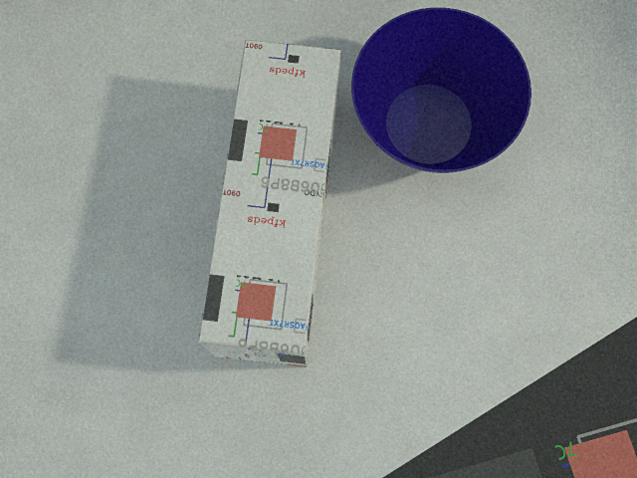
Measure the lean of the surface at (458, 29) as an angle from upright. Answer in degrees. approximately 21°
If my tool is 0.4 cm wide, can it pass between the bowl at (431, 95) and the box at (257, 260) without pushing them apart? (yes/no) yes
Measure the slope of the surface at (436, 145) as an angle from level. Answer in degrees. approximately 0°
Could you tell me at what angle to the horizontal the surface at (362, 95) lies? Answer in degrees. approximately 67°
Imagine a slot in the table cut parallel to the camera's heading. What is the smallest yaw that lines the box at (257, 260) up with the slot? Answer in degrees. approximately 6°
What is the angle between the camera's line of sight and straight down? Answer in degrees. approximately 15°
